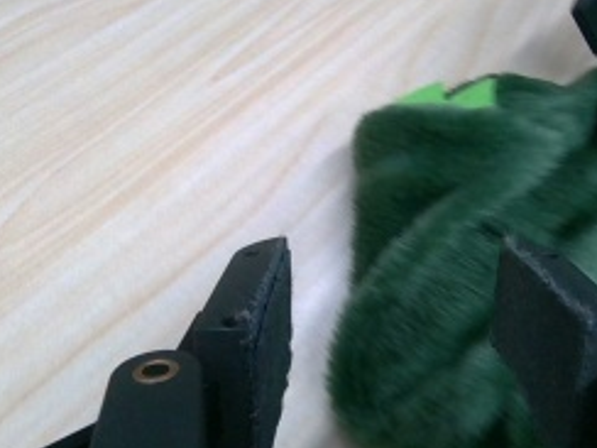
camera distance: point [329, 167] less than point [588, 368]? Write 1 for yes and 0 for no.
=> 0
Which is farther out, point [253, 307] or point [15, 219]? Tell me briefly.
=> The more distant is point [15, 219].
Give me the direct distance from point [253, 307] to point [568, 348]. Report lengths in centimetres. A rough figure will do. Tell me briefly.
=> Approximately 4 cm.
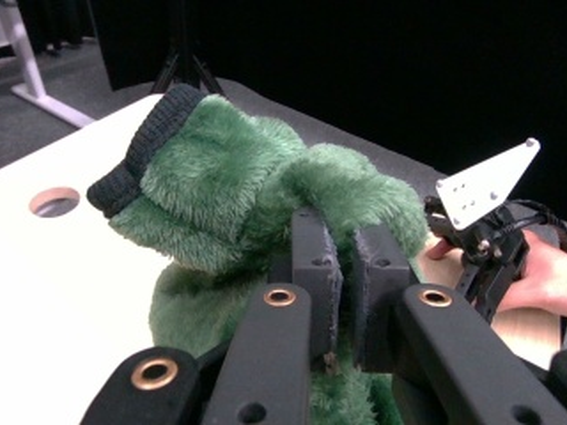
camera distance: point [465, 142] less than point [217, 43]? Write 1 for yes and 0 for no.
=> 1
Which is farther out, point [543, 163] or point [16, 254]? Tell me briefly.
=> The more distant is point [543, 163].
Give me the direct distance from point [217, 71] to point [217, 43]. Report lengths in centimetres. A rough figure will do. Tell me briefly.
=> Approximately 13 cm.
